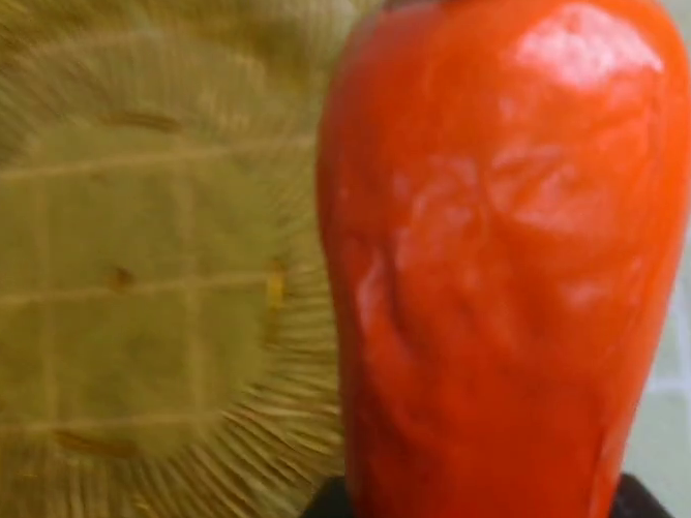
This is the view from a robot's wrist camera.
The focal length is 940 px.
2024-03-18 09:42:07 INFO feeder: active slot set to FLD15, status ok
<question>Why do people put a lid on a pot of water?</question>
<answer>A lid keeps the heat in, so the water boils faster.</answer>
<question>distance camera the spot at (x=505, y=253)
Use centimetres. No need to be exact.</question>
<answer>8 cm</answer>
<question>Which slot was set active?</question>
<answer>The active slot was set to FLD15.</answer>
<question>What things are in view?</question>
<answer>There is a shiny red pepper-like object, a ribbed yellowish see-through dish, and a pale surface with a grid of lines.</answer>
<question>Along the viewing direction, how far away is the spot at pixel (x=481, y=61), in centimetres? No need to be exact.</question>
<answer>7 cm</answer>
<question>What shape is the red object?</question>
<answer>It is long and rounded, wider at the top and narrowing toward the bottom.</answer>
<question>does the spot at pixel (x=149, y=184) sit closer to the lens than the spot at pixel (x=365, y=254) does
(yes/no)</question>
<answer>No</answer>
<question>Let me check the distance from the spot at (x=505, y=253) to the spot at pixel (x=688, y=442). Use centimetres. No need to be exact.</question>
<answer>19 cm</answer>
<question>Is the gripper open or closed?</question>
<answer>It's hard to tell, as only small dark parts show at the bottom edge, on either side of the red object.</answer>
